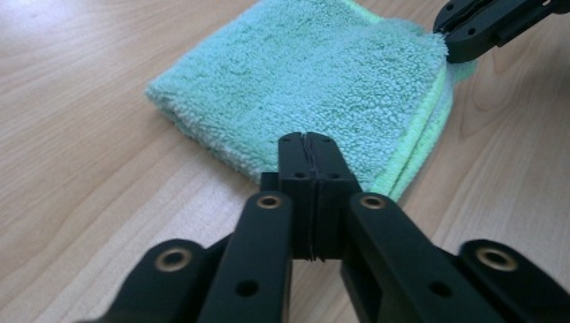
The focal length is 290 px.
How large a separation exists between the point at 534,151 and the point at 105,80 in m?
0.256

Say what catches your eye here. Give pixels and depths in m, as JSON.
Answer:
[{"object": "towel", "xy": [303, 74], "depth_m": 0.156}]

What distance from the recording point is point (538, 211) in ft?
0.513

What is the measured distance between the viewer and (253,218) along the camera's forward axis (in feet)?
0.228

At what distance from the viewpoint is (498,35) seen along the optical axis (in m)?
0.135

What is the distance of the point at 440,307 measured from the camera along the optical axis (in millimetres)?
46

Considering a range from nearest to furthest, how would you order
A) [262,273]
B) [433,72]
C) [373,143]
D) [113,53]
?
[262,273] < [373,143] < [433,72] < [113,53]

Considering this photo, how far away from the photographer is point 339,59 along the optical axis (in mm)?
158

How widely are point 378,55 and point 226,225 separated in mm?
116

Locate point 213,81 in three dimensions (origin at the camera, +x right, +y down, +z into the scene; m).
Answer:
(-0.037, -0.041, 0.148)

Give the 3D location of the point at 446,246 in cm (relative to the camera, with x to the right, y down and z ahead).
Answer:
(7.9, 4.2, 14.2)

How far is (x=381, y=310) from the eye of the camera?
5.9cm

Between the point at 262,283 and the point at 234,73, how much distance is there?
0.123m

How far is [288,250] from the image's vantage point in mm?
61

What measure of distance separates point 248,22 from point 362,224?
0.467ft

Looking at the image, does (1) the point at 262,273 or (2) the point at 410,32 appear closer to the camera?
(1) the point at 262,273

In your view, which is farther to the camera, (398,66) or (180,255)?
(398,66)

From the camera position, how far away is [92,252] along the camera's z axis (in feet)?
0.405
